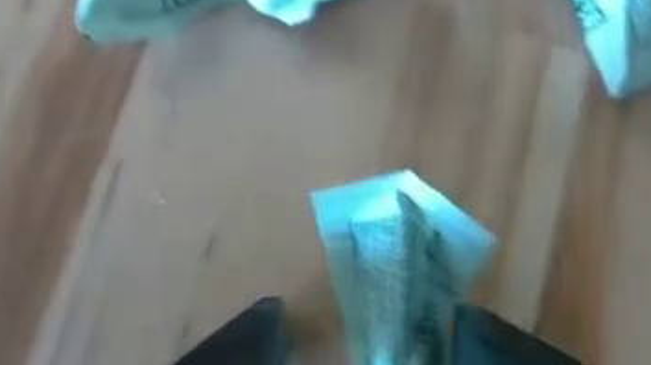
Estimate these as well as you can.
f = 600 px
- What's the depth of the packet near x=408, y=246 in this frame? Spell it out.
- Four inches.
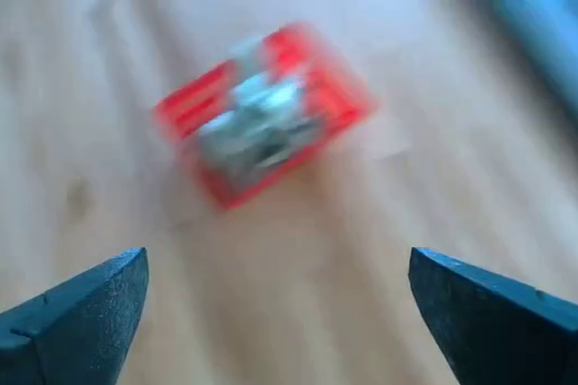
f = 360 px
- What's the depth of the red basket near x=338, y=99 in this frame? Spell it out.
- Twelve inches.
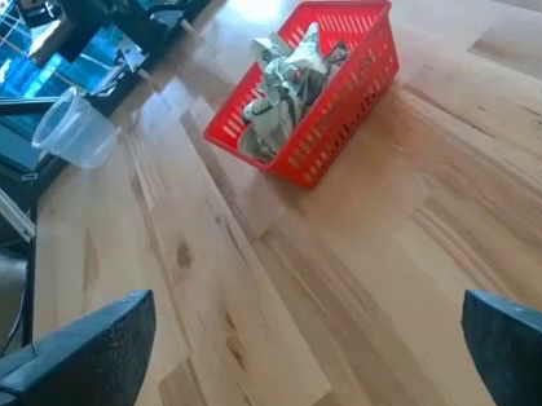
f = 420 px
- What's the depth of the red basket near x=352, y=21 in this frame? Spell it out.
- Thirteen inches.
